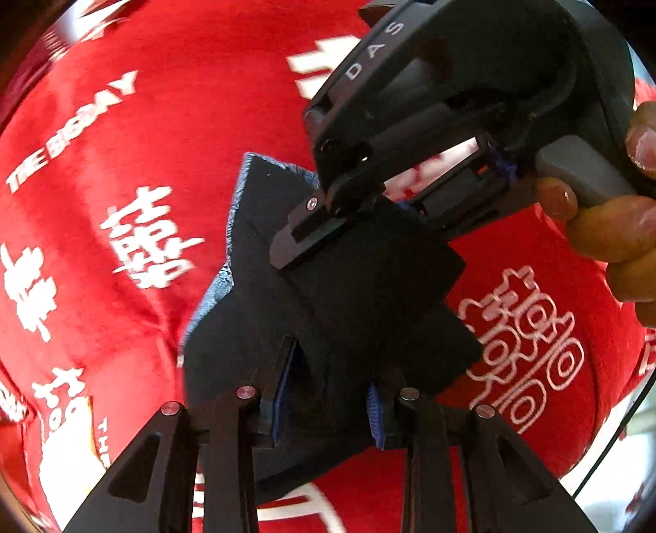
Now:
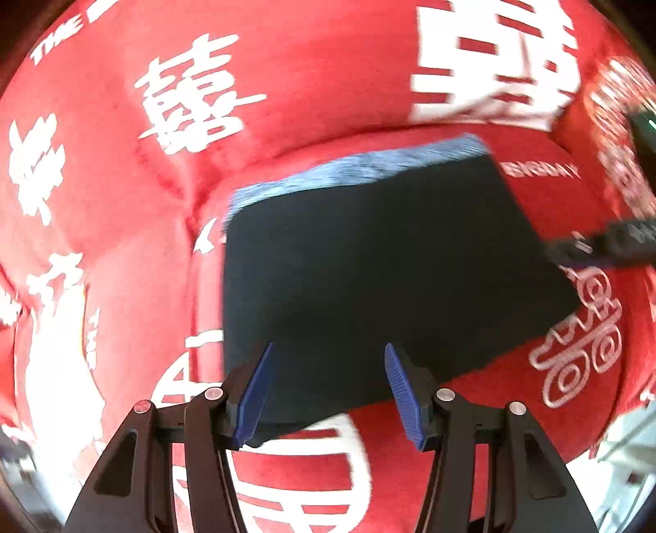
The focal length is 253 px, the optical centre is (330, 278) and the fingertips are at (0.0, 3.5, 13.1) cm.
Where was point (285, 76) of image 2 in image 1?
[213, 220]
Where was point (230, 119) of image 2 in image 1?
[180, 261]
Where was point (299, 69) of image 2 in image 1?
[222, 214]
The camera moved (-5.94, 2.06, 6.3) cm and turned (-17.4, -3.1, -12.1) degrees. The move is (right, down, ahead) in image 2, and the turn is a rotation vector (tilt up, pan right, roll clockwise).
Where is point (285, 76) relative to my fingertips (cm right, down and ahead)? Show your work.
Same point in image 1: (213, 220)
Lens distortion: significant, but it mostly cancels in the depth
With the camera's turn undone = (213, 220) rotated by (17.4, 3.1, 12.1) degrees = (239, 107)
Parallax in x = 239 - 285 = -46 px
Pixels from centre = 239 - 330 = -91 px
Depth = (focal length * move right - pixels from centre * move ahead) / parallax = (253 * (-5.94) - (-91) * 6.3) / (-46) = (-1502.82 - (-573.3)) / (-46) = -929.52 / (-46) = 20.2 cm
Right of the camera: about -4.7 cm
Down from the camera: about -21.4 cm
From the fingertips = (right, down, depth) - fingertips = (-4.7, -21.4, 20.2) - (0.0, 3.5, 13.1) = (-4.7, -24.9, 7.1) cm
Would closing now pinch that exact spot? no
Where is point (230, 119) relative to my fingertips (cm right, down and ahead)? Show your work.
Same point in image 1: (180, 261)
Lens distortion: too large to triangulate
Depth: about 22.5 cm
Right of the camera: about -11.1 cm
Down from the camera: about -17.6 cm
From the fingertips = (right, down, depth) - fingertips = (-11.1, -17.6, 22.5) - (0.0, 3.5, 13.1) = (-11.1, -21.1, 9.4) cm
Would closing now pinch that exact spot? no
